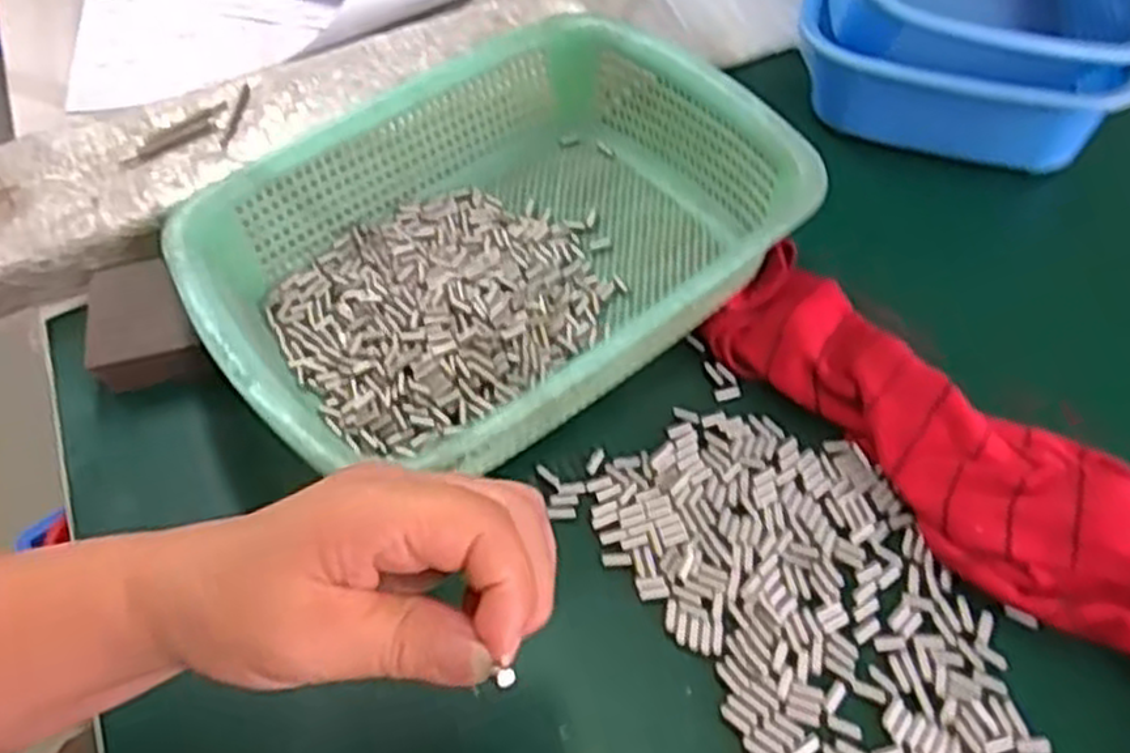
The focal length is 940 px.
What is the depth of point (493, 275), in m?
0.457
